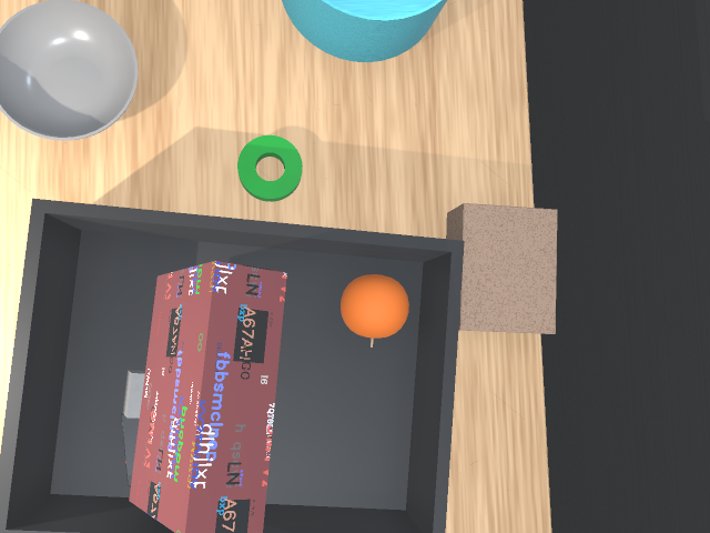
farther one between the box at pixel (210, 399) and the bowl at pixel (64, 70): bowl
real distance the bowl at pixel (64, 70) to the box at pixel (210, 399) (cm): 42.3
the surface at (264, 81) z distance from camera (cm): 74.6
